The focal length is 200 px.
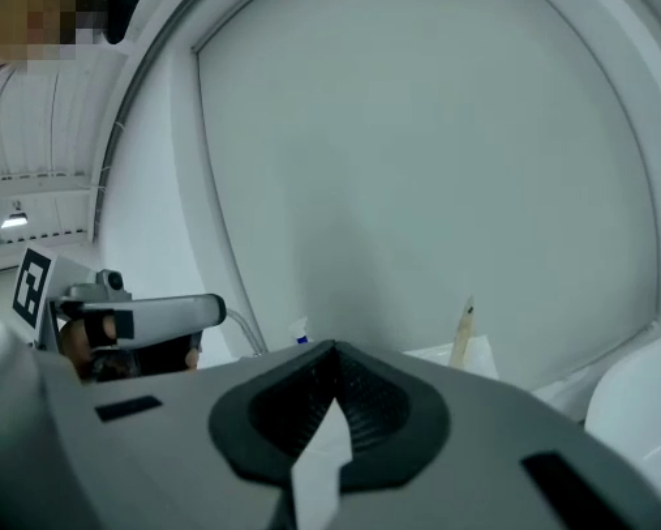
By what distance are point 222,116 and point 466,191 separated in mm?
947

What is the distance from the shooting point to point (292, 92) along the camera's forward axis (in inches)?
20.09

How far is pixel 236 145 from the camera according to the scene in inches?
25.37

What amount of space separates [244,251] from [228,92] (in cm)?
69.6

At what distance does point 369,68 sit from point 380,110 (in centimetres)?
15.3

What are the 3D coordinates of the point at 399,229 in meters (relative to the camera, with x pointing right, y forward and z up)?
(0.173, 0.468, 0.089)

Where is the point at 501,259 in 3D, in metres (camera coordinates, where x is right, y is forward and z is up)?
(0.406, 0.374, 0.007)

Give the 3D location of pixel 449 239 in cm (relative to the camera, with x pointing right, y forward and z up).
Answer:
(28.4, 42.1, 5.8)

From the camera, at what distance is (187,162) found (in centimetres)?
64.9

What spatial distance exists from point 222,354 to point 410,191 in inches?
31.99

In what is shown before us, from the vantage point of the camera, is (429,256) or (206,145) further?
(206,145)

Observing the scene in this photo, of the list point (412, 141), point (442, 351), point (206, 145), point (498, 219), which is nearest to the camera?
point (442, 351)

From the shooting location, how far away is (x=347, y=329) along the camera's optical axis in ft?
1.922

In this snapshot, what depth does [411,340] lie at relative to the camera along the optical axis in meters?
0.512

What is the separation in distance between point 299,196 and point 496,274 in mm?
578

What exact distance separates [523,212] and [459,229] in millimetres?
166

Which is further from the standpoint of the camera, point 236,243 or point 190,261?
point 236,243

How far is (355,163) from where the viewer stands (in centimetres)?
48.2

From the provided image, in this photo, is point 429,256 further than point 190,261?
No

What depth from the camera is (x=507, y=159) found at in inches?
12.53

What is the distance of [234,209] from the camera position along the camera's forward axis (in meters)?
0.700

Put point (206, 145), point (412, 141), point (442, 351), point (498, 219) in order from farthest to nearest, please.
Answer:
point (206, 145) > point (412, 141) > point (498, 219) > point (442, 351)

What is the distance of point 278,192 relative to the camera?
0.600 meters
